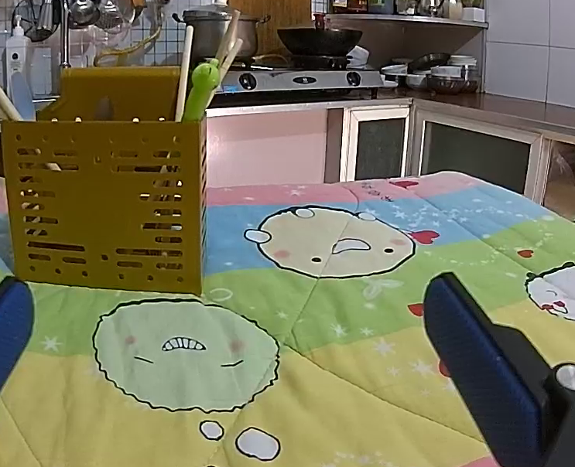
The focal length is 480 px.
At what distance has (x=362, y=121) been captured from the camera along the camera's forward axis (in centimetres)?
157.8

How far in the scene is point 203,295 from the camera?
0.353 meters

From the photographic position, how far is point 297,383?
0.858ft

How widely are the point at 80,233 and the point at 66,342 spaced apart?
0.093 meters

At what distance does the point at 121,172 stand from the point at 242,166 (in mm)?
1130

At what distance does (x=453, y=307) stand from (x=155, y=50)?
1743mm

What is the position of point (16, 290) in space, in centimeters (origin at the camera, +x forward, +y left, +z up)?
(9.3, 5.8, -1.5)

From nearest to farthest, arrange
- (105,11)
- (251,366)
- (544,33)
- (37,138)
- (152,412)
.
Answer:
(152,412) < (251,366) < (37,138) < (105,11) < (544,33)

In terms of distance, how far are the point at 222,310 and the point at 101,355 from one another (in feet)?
0.302

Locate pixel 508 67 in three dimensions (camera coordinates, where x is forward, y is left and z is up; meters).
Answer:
(1.875, -1.006, 0.683)

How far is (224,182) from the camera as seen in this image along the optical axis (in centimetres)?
141.9

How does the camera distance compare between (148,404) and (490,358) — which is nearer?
(490,358)

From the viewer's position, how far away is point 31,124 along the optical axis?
11.80 inches

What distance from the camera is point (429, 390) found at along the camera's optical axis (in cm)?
25.1

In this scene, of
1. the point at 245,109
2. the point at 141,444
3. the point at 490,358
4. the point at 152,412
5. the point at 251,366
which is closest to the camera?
the point at 490,358

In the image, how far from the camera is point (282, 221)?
0.476m

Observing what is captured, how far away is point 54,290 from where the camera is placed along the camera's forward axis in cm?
33.1

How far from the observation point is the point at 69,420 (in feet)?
0.704

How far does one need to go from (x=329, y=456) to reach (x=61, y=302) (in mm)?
215

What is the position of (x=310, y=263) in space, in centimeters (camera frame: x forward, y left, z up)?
(39.7, -1.9, -2.5)

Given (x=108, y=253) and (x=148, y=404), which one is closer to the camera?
(x=148, y=404)

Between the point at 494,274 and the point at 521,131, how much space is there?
45.46 inches

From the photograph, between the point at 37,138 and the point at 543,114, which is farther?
the point at 543,114
